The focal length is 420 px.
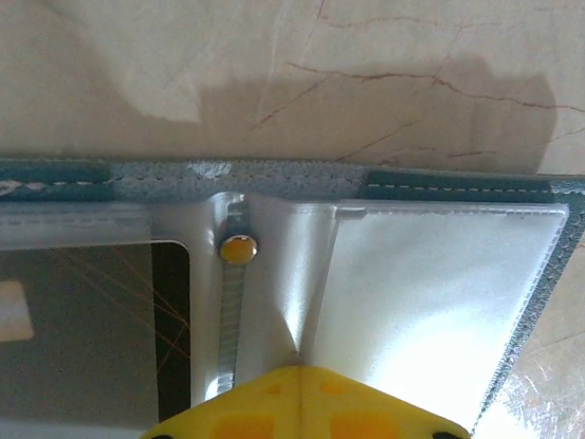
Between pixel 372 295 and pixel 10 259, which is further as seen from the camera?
pixel 372 295

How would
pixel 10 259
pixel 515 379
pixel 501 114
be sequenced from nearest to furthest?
pixel 10 259 → pixel 501 114 → pixel 515 379

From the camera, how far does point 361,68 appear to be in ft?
0.229

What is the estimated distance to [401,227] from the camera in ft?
0.258

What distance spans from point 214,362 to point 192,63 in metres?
0.056

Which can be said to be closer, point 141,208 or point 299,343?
point 141,208

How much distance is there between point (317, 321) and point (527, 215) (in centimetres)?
4.9

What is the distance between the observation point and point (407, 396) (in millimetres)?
106

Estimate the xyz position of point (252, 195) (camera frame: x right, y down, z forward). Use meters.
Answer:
(-0.007, -0.004, 0.071)

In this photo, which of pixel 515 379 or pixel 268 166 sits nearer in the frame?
pixel 268 166

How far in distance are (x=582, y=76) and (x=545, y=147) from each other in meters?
0.015

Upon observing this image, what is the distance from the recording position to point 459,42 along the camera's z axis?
0.241ft

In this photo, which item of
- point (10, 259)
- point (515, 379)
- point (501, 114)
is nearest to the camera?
point (10, 259)

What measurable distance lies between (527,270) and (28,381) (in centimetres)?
10.4

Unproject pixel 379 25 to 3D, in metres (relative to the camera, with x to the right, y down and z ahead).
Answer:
(0.014, -0.031, 0.068)

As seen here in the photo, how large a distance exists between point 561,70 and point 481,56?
0.021 meters

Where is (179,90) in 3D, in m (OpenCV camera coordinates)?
(-0.017, -0.019, 0.063)

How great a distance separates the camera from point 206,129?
0.067 metres

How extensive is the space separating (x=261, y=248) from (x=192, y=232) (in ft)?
0.042

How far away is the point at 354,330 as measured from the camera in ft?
0.287

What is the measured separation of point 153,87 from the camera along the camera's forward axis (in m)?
0.061

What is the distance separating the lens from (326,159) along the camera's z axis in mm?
76

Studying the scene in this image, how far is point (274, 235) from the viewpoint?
0.073m
